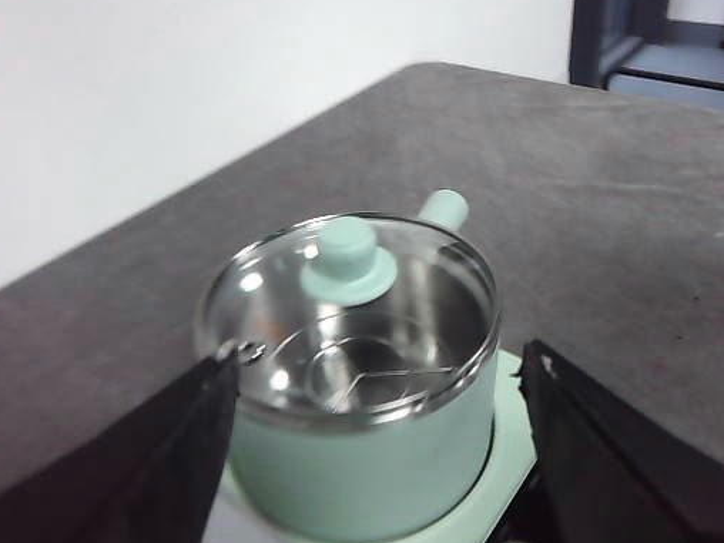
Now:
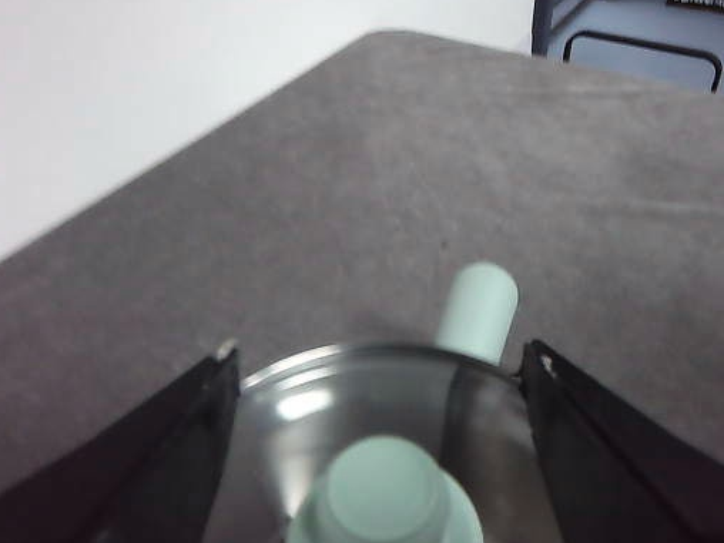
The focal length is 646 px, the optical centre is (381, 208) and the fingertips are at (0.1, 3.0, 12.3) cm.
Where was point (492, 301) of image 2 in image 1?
[450, 207]
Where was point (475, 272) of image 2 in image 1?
[443, 192]
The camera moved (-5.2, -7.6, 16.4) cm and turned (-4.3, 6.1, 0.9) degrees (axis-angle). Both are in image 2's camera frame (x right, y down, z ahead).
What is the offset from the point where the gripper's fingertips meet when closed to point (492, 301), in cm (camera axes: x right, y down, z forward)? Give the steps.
In image 1: (450, 207)
Lens distortion: small
Without the rotation = (450, 207) rotated by (4.3, -6.1, -0.9) degrees = (381, 158)
Disparity in y = 158 − 301 = -143 px
Pixels from centre = 158 − 208 = -50 px
Depth = (focal length × move down − pixels from centre × move ahead) / disparity = (646 × (-7.6) − (-50) × 16.4) / (-143) = (-4909.6 − (-820)) / (-143) = -4089.6 / (-143) = 28.6 cm
Right of the camera = (x − centre x) × depth / focal length = (492 − 381) × 28.6 / 646 = 4.9 cm
Down from the camera = (y − centre y) × depth / focal length = (301 − 208) × 28.6 / 646 = 4.1 cm
Offset = (right, down, depth) − fingertips = (4.9, 4.1, 28.6) − (0.1, 3.0, 12.3) = (4.8, 1.1, 16.3) cm
Between the fingers? no
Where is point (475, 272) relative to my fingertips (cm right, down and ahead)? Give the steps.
In image 1: (443, 192)
Lens distortion: small
Without the rotation = (443, 192) rotated by (4.3, -6.1, -0.9) degrees = (373, 143)
Disparity in y = 143 − 272 = -129 px
Pixels from centre = 143 − 208 = -65 px
Depth = (focal length × move down − pixels from centre × move ahead) / disparity = (646 × (-7.6) − (-65) × 16.4) / (-129) = (-4909.6 − (-1066)) / (-129) = -3843.6 / (-129) = 29.8 cm
Right of the camera = (x − centre x) × depth / focal length = (475 − 381) × 29.8 / 646 = 4.3 cm
Down from the camera = (y − centre y) × depth / focal length = (272 − 208) × 29.8 / 646 = 3.0 cm
Offset = (right, down, depth) − fingertips = (4.3, 3.0, 29.8) − (0.1, 3.0, 12.3) = (4.2, 0.0, 17.5) cm
Between the fingers? no
